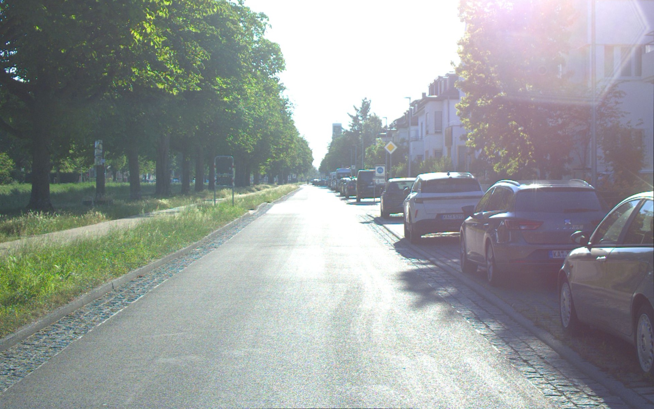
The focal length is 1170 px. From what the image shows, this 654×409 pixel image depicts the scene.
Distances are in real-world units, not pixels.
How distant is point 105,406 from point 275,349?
8.38ft

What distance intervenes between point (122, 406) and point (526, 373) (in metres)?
3.35

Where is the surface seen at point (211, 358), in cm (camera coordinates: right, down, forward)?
(-93, 129, 957)

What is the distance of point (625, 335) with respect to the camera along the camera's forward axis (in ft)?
31.1

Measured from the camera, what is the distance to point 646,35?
40.1 metres

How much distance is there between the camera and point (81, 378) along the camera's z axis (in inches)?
339

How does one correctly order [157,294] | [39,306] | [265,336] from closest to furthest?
[265,336] < [39,306] < [157,294]

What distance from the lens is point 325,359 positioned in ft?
30.6

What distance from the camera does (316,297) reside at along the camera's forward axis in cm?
1403

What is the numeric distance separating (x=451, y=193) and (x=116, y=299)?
13410 millimetres

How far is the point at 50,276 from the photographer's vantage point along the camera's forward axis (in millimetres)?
13758

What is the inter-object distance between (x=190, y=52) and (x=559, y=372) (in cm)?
2725

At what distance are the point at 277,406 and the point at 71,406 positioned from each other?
1.35 m

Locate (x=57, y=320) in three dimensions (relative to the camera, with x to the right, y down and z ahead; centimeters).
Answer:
(-273, 122, 1191)

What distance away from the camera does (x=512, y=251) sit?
49.4ft

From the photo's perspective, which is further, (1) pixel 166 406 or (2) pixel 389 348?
(2) pixel 389 348

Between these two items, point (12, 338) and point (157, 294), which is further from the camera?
point (157, 294)

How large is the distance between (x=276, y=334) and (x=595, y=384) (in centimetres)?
335

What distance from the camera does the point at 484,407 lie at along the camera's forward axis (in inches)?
302

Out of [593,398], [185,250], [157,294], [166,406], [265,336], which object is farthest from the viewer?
[185,250]

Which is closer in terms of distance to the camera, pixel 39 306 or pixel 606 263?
pixel 606 263

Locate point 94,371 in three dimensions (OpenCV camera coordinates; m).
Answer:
(-1.74, 1.28, 8.82)

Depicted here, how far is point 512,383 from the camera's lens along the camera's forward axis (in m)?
8.65
